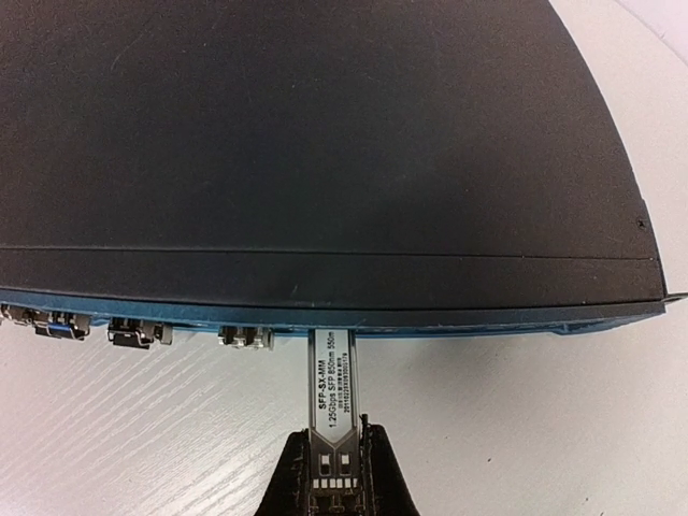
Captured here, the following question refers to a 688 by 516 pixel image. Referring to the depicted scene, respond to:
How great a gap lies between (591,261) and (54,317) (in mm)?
188

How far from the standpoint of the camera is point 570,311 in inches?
3.87

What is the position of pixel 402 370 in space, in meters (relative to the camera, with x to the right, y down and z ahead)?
(0.025, 0.042, 0.134)

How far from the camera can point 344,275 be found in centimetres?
10.1

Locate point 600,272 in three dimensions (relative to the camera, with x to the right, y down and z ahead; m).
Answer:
(0.088, 0.005, 0.102)

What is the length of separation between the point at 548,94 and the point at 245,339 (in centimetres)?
15.0

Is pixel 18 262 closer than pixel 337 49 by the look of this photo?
Yes

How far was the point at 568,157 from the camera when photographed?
0.117 m

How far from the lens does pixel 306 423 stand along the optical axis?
0.417 ft

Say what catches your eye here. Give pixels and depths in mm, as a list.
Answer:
- switch (323, 140): 116 mm
- plug (332, 392): 91 mm
- table (129, 441): 122 mm

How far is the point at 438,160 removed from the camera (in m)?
0.114

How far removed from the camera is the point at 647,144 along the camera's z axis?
17.7 cm

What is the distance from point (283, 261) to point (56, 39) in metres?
0.200

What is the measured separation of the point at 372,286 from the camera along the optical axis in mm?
100

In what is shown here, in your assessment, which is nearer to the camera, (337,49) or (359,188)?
(359,188)

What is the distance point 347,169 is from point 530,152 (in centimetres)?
6.7

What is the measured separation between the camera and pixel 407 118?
0.120 metres

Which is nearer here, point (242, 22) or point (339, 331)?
point (339, 331)
